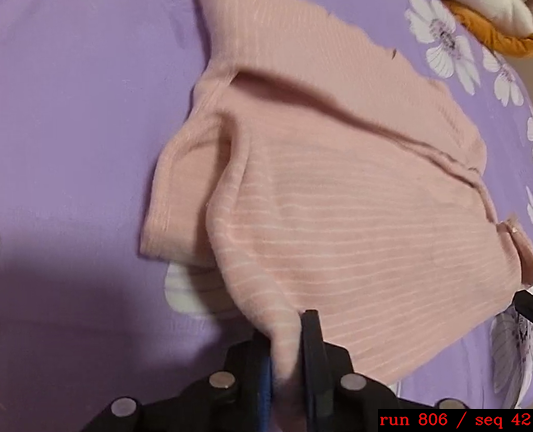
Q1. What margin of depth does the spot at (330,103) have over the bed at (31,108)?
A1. 8 cm

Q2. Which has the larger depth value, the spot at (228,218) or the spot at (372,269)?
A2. the spot at (372,269)

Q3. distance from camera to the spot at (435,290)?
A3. 17 cm

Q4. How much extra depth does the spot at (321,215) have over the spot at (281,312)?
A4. 4 cm

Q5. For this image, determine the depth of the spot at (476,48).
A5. 55 cm

